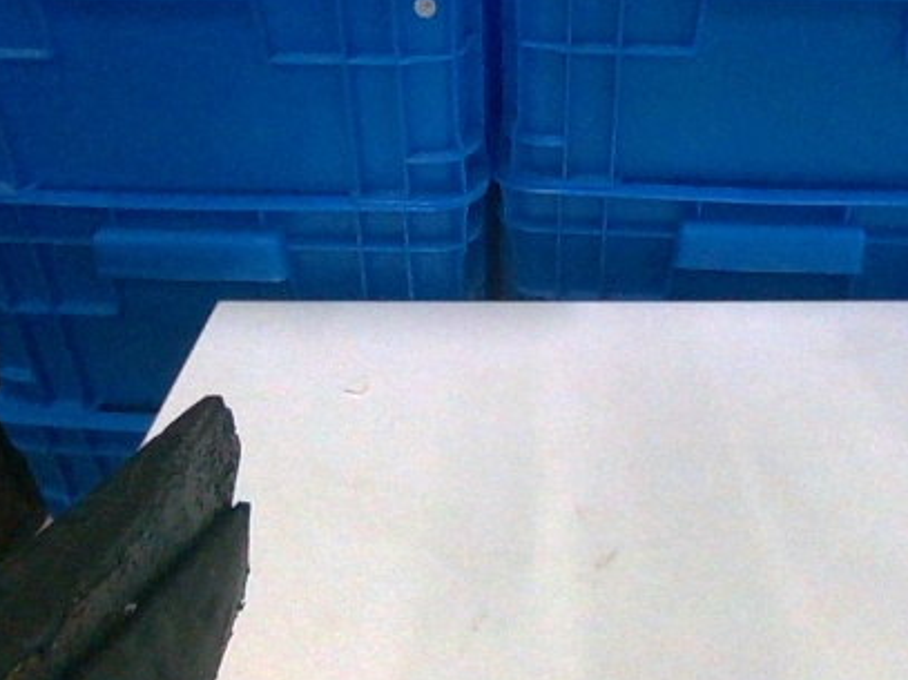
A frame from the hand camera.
<question>How far is the blue box @ [168, 1] in front of your fingers, counting only the direction they point? Measure in metres. Reply in plain English.</question>
<answer>About 0.348 meters.</answer>
<question>Lateral offset direction of the blue box @ [168, 1] relative to the TCP: left or right? Reply in plain English.</question>
<answer>Going by the photo, left.</answer>
